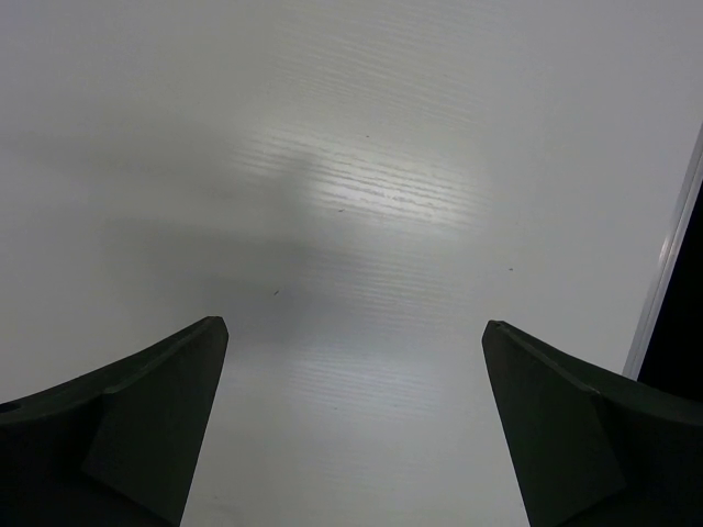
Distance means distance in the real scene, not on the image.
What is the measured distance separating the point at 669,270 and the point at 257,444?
324 mm

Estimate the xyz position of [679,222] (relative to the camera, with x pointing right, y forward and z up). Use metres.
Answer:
(0.233, 0.312, 0.034)

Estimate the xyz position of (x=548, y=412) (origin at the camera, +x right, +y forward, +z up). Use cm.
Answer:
(4.4, 9.9, -3.3)

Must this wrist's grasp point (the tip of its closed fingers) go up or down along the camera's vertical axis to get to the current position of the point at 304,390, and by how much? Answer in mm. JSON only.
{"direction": "down", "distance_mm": 61}

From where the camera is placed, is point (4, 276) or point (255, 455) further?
point (255, 455)

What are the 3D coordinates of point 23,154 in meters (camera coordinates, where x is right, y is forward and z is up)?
(-0.189, 0.240, 0.065)

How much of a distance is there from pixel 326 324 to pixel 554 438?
0.201 meters

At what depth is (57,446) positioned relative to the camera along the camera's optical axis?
67mm

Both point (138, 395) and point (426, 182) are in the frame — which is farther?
point (426, 182)

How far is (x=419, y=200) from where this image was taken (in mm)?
279

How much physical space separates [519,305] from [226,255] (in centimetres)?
20.2

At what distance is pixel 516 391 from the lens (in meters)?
0.119

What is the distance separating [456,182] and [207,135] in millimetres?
157

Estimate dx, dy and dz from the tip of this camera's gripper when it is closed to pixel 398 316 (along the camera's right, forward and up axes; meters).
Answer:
(0.029, 0.144, -0.011)

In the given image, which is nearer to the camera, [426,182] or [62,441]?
[62,441]

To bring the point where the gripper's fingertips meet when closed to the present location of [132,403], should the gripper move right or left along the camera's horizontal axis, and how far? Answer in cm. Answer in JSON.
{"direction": "left", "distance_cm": 4.4}

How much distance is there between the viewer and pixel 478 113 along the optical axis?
27.4cm

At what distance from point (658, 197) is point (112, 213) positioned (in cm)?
36.3

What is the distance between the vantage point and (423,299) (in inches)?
11.55

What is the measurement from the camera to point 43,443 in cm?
6.4

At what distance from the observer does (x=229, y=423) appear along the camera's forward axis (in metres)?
0.290

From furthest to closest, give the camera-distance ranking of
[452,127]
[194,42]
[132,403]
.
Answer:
[452,127] → [194,42] → [132,403]

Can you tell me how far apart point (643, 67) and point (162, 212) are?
32.4cm

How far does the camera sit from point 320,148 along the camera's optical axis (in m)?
0.264

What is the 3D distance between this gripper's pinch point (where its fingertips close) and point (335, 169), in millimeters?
145

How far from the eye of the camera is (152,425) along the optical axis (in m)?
0.097

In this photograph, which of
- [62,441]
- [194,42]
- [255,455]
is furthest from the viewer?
[255,455]
